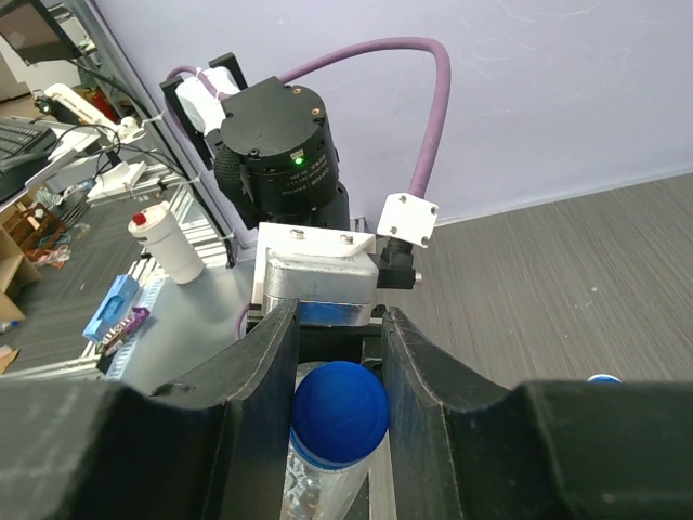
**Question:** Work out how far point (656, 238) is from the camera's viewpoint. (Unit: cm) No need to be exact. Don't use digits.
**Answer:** sixty-six centimetres

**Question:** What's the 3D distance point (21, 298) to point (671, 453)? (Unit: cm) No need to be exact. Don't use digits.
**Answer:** three hundred eighteen centimetres

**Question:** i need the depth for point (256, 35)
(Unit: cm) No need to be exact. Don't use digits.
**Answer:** sixty-seven centimetres

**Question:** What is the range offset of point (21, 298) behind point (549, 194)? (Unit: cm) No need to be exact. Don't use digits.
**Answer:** one hundred sixty-seven centimetres

